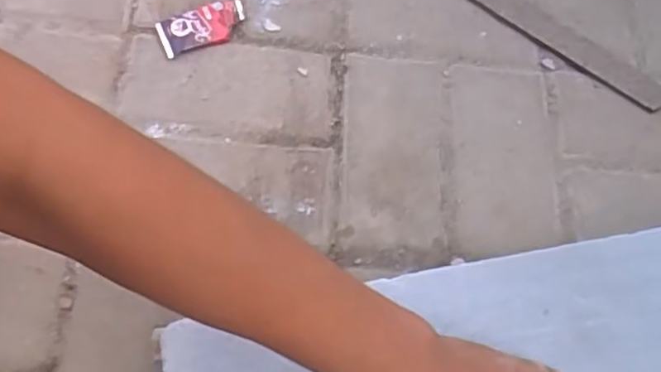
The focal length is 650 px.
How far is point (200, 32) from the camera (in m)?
0.65
